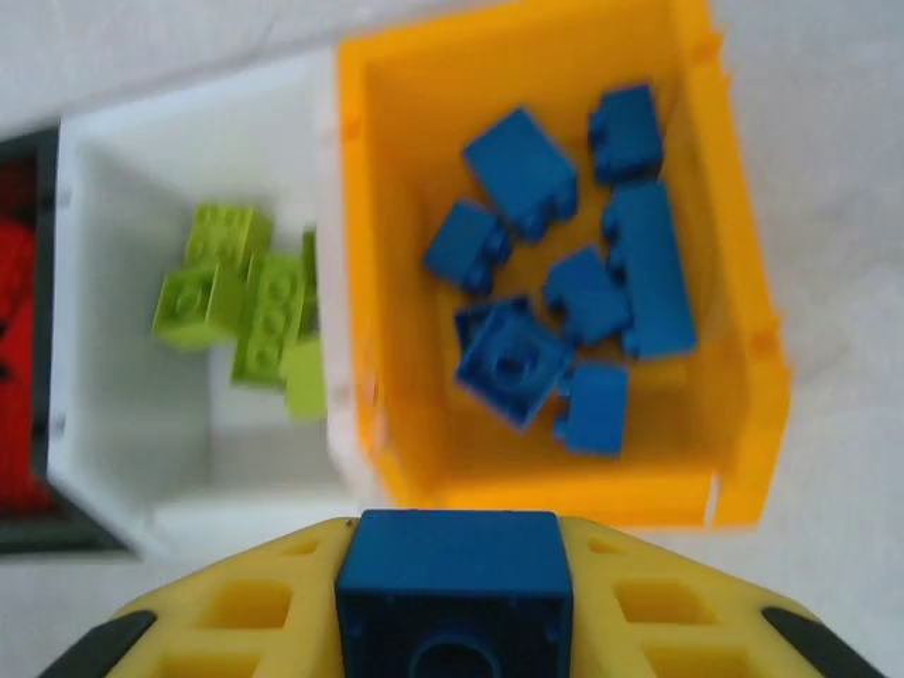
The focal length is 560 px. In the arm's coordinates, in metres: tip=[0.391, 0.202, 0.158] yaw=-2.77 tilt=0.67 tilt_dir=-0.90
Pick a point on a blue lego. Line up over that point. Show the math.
Blue lego: at (449, 593)
Where the gripper would land: (454, 550)
Gap right in the image ≈ 0.006 m
Gap up in the image ≈ 0.001 m
Image right, in the arm's axes = (cos(yaw), sin(yaw)) = (cos(-2.77), sin(-2.77)) = (-0.932, -0.363)
Image up, in the arm's axes = (-sin(yaw), cos(yaw)) = (0.363, -0.932)
Move = gap right × image right + gap up × image up = 0.006 × (-0.932, -0.363) + 0.001 × (0.363, -0.932) = (-0.005, -0.003) m
Target = tip + move = (0.391, 0.202) + (-0.005, -0.003) = (0.386, 0.199) m
Length of the move = √((-0.005)² + (-0.003)²) = 0.006 m
Lined up before moving (within 0.02 m)? 0.006 < 0.02, so yes
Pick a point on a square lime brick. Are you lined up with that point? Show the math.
Square lime brick: at (199, 307)
Where the gripper would land: (454, 550)
Gap right in the image ≈ -0.137 m
Gap up in the image ≈ 0.077 m
Image right, in the arm's axes = (cos(yaw), sin(yaw)) = (cos(-2.77), sin(-2.77)) = (-0.932, -0.363)
Image up, in the arm's axes = (-sin(yaw), cos(yaw)) = (0.363, -0.932)
Move = gap right × image right + gap up × image up = -0.137 × (-0.932, -0.363) + 0.077 × (0.363, -0.932) = (0.156, -0.022) m
Target = tip + move = (0.391, 0.202) + (0.156, -0.022) = (0.547, 0.180) m
Length of the move = √(0.156² + (-0.022)²) = 0.158 m
Lined up (within 0.02 m)? 0.158 ≥ 0.02, so no
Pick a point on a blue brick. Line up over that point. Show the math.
Blue brick: at (472, 243)
Where the gripper would land: (454, 550)
Gap right in the image ≈ -0.017 m, ignoring height (the point only appears right of the landing spot because of the viewpoint)
Gap up in the image ≈ 0.095 m
Image right, in the arm's axes = (cos(yaw), sin(yaw)) = (cos(-2.77), sin(-2.77)) = (-0.932, -0.363)
Image up, in the arm's axes = (-sin(yaw), cos(yaw)) = (0.363, -0.932)
Move = gap right × image right + gap up × image up = -0.017 × (-0.932, -0.363) + 0.095 × (0.363, -0.932) = (0.050, -0.082) m
Target = tip + move = (0.391, 0.202) + (0.050, -0.082) = (0.441, 0.120) m
Length of the move = √(0.050² + (-0.082)²) = 0.096 m
Lined up before moving (within 0.02 m)? 0.096 ≥ 0.02, so no
